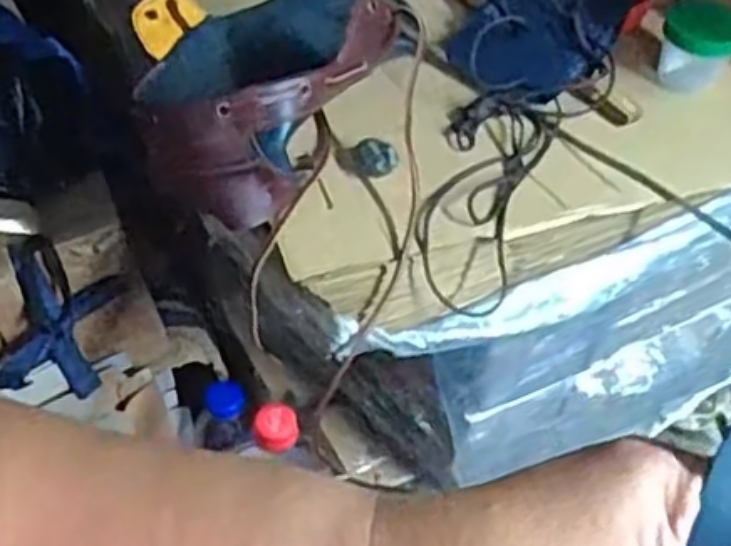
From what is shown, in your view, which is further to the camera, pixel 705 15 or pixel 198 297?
pixel 198 297

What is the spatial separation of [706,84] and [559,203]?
0.541 feet

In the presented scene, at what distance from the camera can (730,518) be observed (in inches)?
9.55

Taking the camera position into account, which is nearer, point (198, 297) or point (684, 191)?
point (684, 191)

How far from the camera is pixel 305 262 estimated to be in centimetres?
53.7

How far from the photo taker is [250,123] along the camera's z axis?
51.7 cm

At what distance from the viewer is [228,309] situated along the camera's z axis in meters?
0.81

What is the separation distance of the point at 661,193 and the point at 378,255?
18.0 centimetres

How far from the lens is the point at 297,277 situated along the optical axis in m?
0.53

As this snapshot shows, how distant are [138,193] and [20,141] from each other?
0.340 feet

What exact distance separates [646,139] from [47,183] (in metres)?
0.42

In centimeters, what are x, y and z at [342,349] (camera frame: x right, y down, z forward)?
(-1.4, 4.4, 54.5)

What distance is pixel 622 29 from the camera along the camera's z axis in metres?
0.67

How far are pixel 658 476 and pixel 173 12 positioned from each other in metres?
0.49

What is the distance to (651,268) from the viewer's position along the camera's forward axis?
60.7cm

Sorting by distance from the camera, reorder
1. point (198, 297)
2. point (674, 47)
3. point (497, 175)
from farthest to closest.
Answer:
point (198, 297) > point (674, 47) > point (497, 175)

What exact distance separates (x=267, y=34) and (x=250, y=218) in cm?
20.1

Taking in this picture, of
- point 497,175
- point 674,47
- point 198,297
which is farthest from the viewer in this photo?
point 198,297

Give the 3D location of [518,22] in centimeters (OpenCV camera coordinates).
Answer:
(10.3, -17.0, 65.8)

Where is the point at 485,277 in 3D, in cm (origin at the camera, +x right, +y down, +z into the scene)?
(7.0, 0.3, 57.0)

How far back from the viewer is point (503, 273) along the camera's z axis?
574 millimetres

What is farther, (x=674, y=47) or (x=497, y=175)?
(x=674, y=47)

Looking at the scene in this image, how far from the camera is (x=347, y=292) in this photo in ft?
1.77
